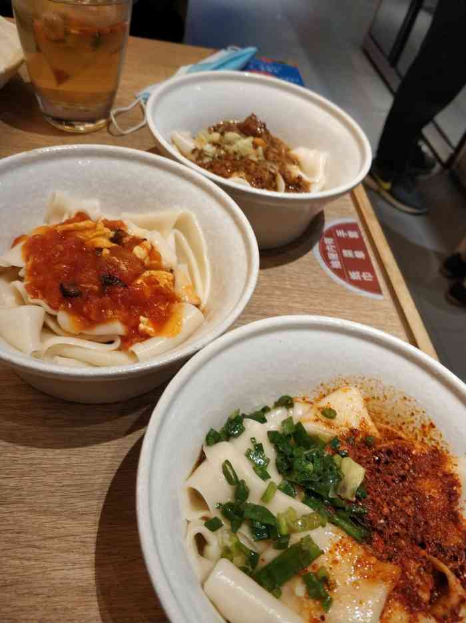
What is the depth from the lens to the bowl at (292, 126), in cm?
39.5
